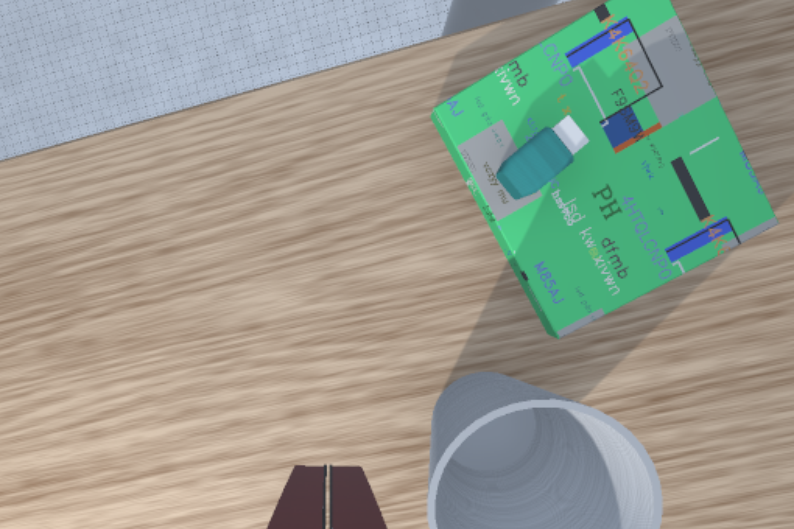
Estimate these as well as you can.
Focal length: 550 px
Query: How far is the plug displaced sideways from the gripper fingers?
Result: Probably 9.8 cm right.
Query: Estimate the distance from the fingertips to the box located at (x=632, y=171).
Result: Close to 24.0 cm.
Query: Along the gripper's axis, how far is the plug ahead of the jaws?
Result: About 15.3 cm.
